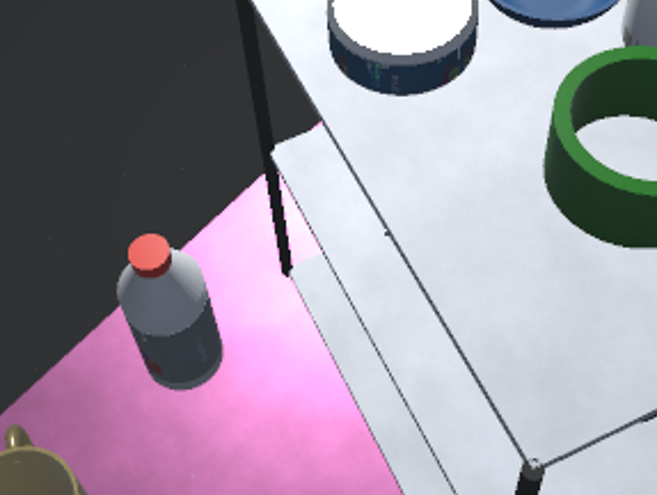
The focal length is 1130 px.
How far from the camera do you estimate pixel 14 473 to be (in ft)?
2.703

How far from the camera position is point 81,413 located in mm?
929

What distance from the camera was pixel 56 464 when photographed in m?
0.806

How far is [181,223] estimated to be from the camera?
2.060 meters

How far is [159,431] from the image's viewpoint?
3.012 feet

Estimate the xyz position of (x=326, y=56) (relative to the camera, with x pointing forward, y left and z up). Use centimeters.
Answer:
(64.8, 0.1, 11.1)

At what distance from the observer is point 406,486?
877 millimetres

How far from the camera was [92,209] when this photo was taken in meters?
2.086

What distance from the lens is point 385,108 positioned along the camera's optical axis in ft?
2.052

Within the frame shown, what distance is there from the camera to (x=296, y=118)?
2173 millimetres
